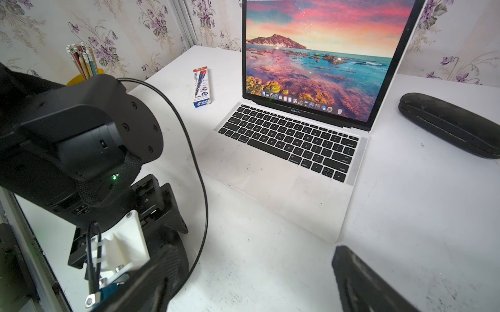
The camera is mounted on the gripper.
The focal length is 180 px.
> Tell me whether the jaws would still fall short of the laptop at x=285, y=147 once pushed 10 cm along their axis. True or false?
true
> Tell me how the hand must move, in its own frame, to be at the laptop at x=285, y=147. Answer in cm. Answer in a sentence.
The TCP reaches the laptop at x=285, y=147 after a tool-frame translation of 6.4 cm right, 5.7 cm down and 25.9 cm forward.
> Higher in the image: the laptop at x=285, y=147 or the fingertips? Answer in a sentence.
The laptop at x=285, y=147 is higher in the image.
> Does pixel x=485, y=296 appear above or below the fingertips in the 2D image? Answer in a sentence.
Pixel x=485, y=296 appears below the fingertips in the 2D image.
